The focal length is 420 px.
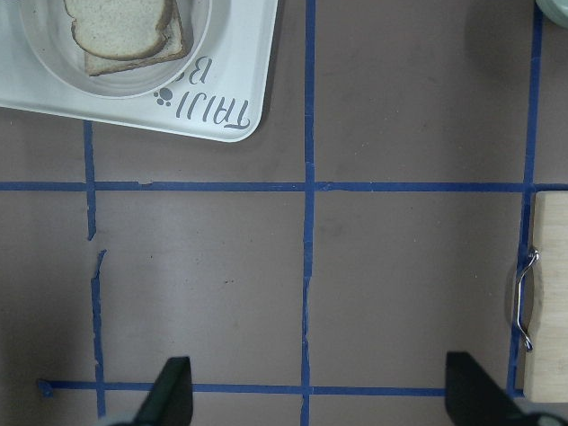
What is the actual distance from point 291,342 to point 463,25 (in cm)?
39.0

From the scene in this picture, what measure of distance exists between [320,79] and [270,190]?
0.427 feet

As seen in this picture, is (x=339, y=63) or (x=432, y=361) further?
(x=432, y=361)

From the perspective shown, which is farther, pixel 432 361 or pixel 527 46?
pixel 432 361

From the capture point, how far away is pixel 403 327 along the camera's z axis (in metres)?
0.475

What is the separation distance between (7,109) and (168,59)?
193 millimetres

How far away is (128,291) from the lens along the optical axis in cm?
47.5

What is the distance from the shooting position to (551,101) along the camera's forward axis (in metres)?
0.438

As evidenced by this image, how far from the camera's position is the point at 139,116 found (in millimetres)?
454

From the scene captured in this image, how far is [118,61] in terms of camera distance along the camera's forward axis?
426 millimetres

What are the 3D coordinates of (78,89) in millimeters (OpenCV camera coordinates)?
(-219, -132, 446)

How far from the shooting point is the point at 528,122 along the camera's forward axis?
442 mm

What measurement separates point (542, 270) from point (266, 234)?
300mm

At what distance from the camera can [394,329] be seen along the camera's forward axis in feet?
1.560

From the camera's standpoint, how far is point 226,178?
0.460 meters

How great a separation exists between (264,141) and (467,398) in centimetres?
36.2

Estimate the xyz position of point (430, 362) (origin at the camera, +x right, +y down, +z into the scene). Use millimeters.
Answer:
(169, 172, 479)

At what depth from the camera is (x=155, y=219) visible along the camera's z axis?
1.527ft

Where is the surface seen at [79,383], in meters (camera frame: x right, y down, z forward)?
(-0.242, 0.202, 0.494)

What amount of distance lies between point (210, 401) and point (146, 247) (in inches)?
7.75

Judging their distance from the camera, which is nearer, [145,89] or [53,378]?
[145,89]
